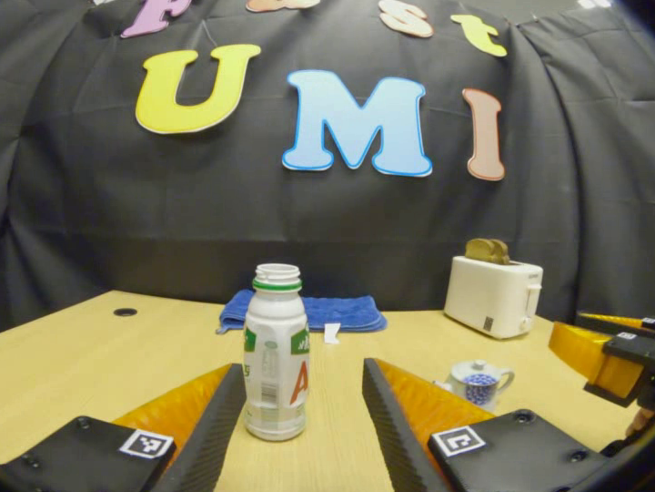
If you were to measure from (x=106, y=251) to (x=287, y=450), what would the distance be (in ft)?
2.46

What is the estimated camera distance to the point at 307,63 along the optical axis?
0.60 metres

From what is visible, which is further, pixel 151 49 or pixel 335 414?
pixel 151 49

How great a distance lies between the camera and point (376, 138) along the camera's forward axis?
652 mm

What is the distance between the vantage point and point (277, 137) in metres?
0.62

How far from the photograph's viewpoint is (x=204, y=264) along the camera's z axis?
0.67 m

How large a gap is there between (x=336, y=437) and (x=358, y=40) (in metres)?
0.94

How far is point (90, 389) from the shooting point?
245mm

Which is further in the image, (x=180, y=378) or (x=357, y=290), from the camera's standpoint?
(x=357, y=290)

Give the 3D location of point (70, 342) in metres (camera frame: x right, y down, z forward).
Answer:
(-0.455, 0.204, 0.342)

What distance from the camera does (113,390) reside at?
10.38 inches

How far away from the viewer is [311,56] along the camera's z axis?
0.60 m

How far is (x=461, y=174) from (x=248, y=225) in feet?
1.85

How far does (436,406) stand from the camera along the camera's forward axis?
0.10 metres

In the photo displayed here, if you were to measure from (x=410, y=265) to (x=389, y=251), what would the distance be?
0.235 feet

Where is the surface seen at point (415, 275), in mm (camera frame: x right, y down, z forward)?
(226, 86, 720)

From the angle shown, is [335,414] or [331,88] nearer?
[335,414]

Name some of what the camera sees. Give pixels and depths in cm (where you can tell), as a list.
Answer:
- teapot (478,381): 25.6 cm
- white water bottle (276,353)
